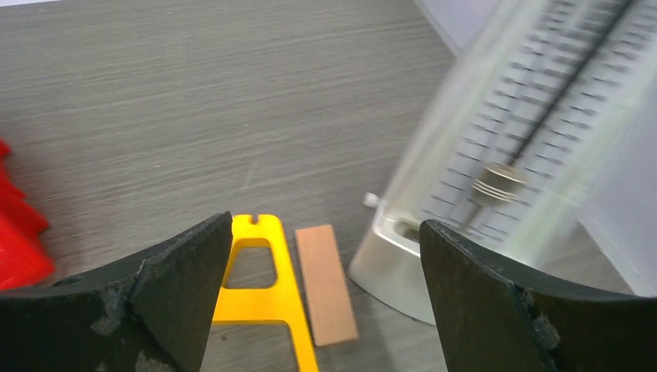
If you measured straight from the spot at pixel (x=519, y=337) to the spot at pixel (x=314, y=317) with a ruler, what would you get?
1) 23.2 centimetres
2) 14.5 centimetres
2
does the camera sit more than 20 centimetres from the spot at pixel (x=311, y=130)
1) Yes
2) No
1
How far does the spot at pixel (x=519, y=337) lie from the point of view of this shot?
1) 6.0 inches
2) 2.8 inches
2
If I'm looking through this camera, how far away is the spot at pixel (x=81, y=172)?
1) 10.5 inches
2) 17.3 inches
1
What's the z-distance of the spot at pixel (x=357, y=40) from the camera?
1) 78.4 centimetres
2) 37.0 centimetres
2
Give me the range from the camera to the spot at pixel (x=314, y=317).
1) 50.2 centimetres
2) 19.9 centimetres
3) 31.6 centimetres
2
